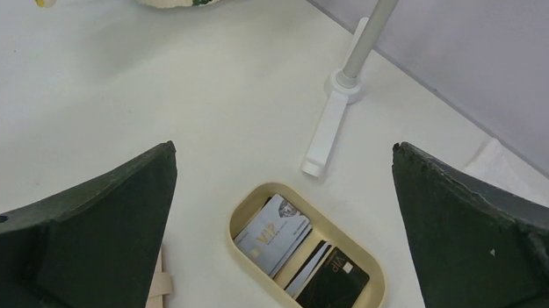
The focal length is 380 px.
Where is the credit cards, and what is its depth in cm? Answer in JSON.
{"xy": [278, 232], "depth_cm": 44.6}
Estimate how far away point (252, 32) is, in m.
0.67
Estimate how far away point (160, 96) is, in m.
0.54
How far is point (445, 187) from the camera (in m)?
0.10
